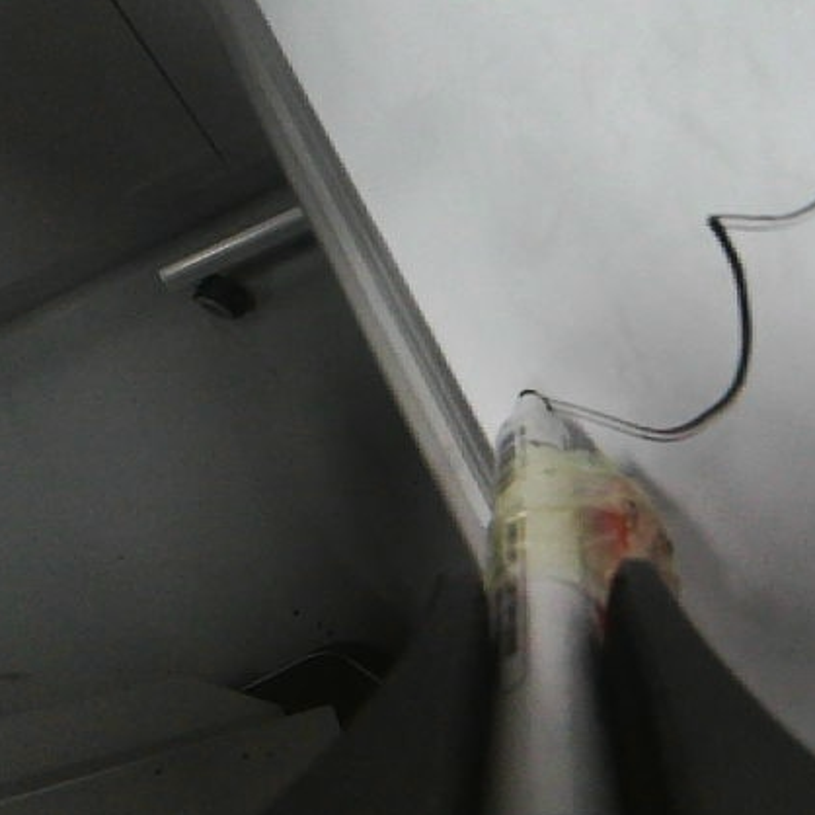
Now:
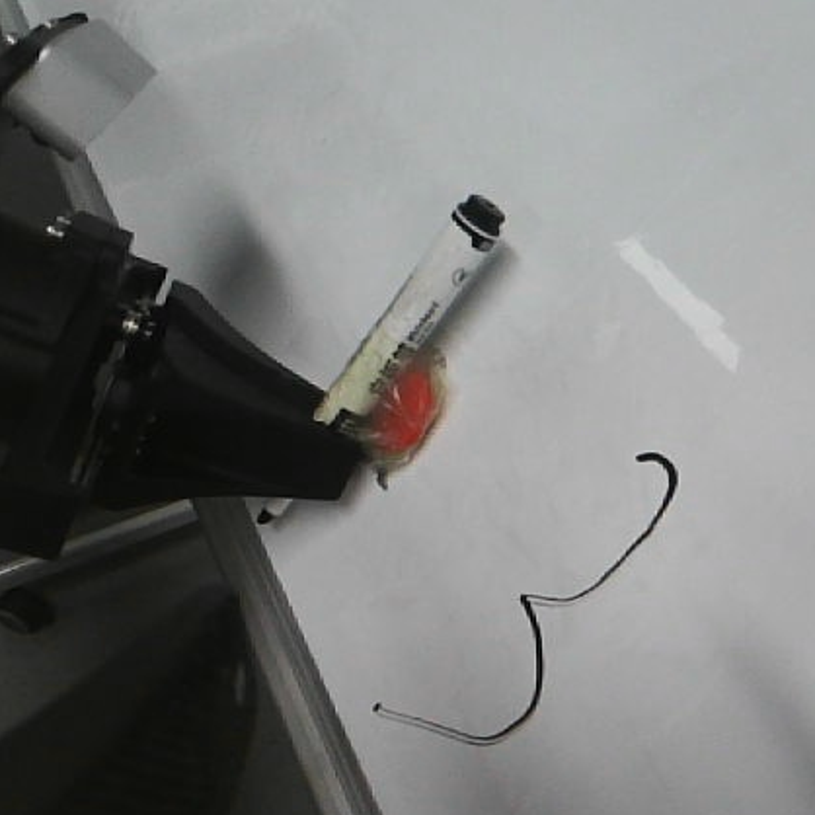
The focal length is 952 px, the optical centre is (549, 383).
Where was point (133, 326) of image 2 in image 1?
moved
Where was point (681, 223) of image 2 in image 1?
out of view
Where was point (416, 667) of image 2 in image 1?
[560, 334]
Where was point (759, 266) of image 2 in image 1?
out of view
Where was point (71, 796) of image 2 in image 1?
on the gripper
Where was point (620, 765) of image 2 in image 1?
out of view
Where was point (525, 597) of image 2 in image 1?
[716, 219]
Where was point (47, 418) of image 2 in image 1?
moved
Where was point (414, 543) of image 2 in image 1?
[542, 154]
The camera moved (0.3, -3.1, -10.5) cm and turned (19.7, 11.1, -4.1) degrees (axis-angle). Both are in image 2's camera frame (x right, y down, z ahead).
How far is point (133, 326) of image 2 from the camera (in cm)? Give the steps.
In image 1: it moved, so can't triangulate
Depth ≈ 27.5 cm
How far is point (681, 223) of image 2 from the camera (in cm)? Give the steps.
In image 1: out of view, so can't triangulate
Depth ≈ 27.7 cm
